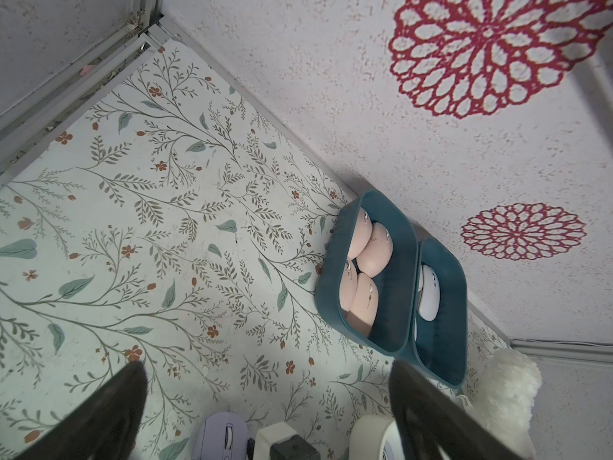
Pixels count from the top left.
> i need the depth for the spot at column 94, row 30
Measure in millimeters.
326 millimeters.
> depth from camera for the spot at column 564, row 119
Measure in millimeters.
384 millimeters.
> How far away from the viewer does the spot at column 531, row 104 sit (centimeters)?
38.1 centimeters.
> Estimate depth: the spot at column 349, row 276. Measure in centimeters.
43.3 centimeters.
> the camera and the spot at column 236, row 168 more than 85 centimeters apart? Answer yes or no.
No.
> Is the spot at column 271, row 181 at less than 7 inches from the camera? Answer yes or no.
No.
